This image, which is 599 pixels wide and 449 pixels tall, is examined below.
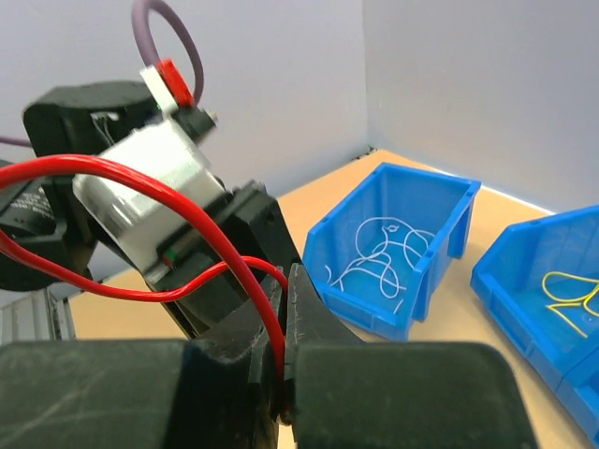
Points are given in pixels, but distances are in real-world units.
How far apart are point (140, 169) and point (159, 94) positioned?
3.5 centimetres

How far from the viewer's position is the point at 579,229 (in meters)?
0.434

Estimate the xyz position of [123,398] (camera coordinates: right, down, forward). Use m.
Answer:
(-0.015, 0.014, 0.031)

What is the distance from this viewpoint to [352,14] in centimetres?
72.7

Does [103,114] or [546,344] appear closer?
[103,114]

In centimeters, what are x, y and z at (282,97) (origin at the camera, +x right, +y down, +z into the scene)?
(-3.7, -25.2, 71.9)

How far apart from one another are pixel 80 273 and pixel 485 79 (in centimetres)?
63.2

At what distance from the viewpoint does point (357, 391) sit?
3.1 centimetres

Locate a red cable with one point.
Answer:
(140, 174)

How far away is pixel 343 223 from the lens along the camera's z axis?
0.509 metres

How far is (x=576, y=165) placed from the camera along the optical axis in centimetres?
54.3

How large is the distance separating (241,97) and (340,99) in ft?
0.774

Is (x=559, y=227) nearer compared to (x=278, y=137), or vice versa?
(x=559, y=227)

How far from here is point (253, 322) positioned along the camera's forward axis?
0.089 metres

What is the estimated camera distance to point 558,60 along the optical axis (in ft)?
1.641

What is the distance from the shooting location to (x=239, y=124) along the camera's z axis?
27.26 inches

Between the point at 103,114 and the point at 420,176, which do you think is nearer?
the point at 103,114

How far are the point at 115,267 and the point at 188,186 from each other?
60.8 centimetres
